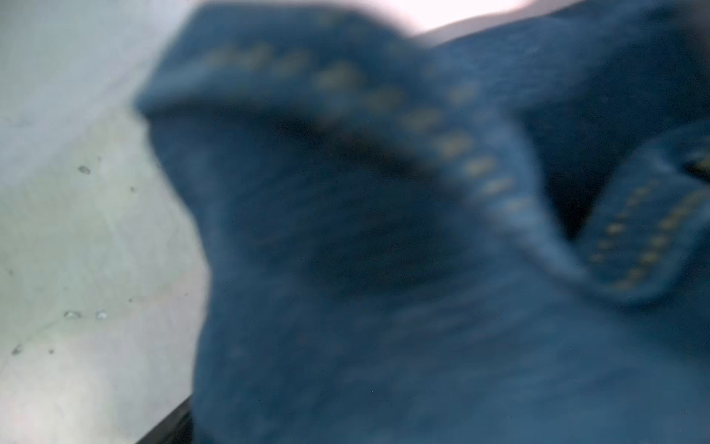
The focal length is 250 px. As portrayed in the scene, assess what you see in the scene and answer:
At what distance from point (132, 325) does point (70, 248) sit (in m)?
0.032

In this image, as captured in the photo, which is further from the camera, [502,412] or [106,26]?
[106,26]

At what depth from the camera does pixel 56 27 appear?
0.078 metres

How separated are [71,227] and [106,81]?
47 mm

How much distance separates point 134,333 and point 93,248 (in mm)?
32

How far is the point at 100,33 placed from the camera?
80 mm

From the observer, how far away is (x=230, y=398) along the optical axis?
73 mm

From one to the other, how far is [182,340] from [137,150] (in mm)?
65

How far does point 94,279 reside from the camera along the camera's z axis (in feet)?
0.286

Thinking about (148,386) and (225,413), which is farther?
(148,386)

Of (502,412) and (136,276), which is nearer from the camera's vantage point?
(502,412)

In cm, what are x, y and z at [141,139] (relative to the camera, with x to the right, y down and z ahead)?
(-7.1, -3.2, 8.5)

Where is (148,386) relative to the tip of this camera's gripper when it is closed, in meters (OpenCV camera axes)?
(-0.074, 0.001, -0.001)

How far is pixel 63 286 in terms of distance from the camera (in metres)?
0.086

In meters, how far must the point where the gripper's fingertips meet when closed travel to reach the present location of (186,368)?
0.061

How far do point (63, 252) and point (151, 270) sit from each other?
0.028 m

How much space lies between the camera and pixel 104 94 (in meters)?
0.082

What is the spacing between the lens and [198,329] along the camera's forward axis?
0.308ft

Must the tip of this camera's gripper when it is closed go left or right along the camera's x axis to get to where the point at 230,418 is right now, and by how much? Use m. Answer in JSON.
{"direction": "left", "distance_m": 0.032}

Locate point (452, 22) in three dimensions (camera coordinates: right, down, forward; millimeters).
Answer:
(34, -65, 79)

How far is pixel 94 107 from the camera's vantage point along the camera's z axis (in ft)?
0.270

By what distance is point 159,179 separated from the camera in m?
0.087

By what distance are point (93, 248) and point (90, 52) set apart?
0.197ft

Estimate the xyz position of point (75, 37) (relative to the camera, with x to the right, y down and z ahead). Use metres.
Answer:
(-0.086, -0.061, 0.079)
